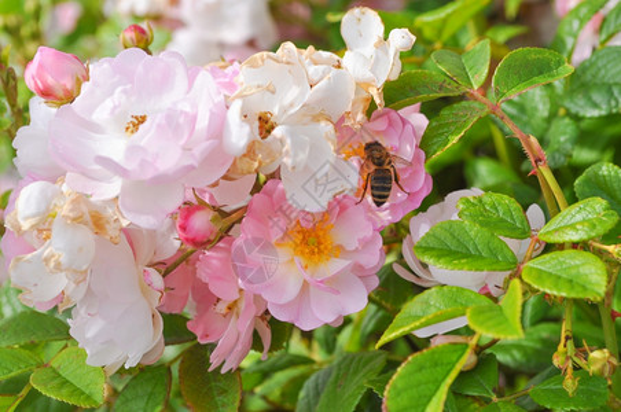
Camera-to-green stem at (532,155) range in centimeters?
26 cm
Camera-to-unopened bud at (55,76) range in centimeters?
26 cm
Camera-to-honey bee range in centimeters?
25 cm
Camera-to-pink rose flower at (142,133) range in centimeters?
23 cm
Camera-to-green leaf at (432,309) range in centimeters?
23 cm
